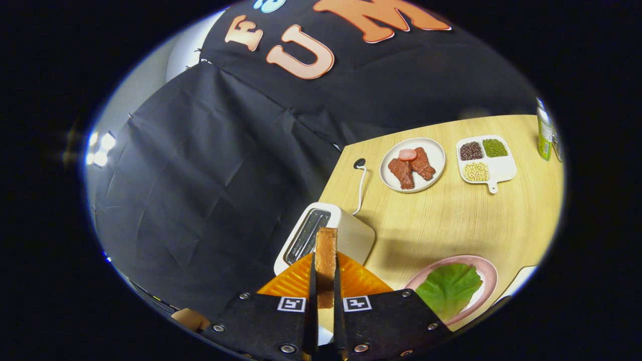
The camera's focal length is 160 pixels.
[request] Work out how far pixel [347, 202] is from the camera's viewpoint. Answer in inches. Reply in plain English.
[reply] Measured from the camera, pixel [347, 202] is 21.3 inches away.
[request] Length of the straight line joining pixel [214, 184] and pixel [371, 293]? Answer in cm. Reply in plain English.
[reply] Pixel [214, 184] and pixel [371, 293] sit about 91.3 centimetres from each other.
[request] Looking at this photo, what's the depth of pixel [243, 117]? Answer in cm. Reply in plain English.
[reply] Looking through the camera, pixel [243, 117] is about 82.6 centimetres away.
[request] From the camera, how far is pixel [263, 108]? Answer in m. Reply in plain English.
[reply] Looking through the camera, pixel [263, 108] is about 0.852 metres away.
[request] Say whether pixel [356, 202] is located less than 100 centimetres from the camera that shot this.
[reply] Yes.
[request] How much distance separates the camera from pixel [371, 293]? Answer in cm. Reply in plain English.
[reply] The camera is separated from pixel [371, 293] by 7.6 centimetres.
